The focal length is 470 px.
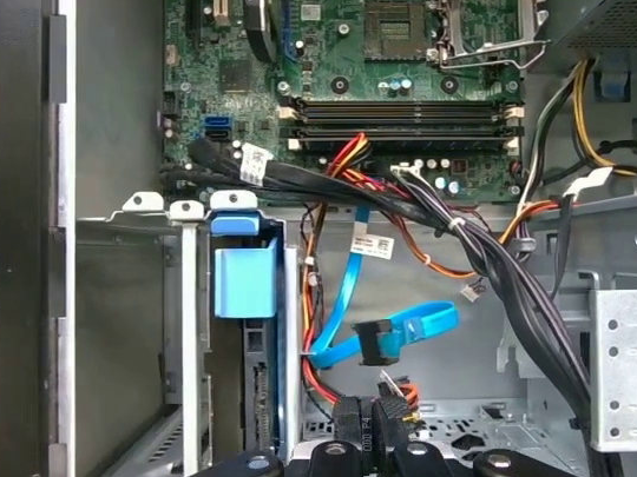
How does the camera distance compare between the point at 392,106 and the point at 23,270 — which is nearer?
the point at 23,270

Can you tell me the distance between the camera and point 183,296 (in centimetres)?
18.1

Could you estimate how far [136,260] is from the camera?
286mm

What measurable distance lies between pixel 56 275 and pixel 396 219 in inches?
7.12

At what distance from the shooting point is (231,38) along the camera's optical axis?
0.32 metres

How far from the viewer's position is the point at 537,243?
0.29m

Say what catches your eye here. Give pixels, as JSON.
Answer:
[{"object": "black cables", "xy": [494, 271]}, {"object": "light blue cable", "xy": [341, 305]}]

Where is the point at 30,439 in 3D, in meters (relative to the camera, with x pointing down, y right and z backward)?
(0.069, -0.098, -0.162)

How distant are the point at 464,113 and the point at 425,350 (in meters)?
0.17

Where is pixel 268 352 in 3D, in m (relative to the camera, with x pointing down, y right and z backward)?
(0.045, -0.019, -0.183)

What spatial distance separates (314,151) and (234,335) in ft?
0.55

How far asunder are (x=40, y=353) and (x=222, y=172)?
131mm

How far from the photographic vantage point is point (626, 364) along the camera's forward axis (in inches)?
6.66

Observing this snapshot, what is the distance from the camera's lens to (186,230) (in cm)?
18.2

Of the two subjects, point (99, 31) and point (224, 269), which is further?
point (99, 31)

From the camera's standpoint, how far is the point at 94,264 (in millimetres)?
236

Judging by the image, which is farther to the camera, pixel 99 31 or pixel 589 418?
pixel 99 31

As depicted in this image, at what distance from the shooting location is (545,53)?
11.74 inches
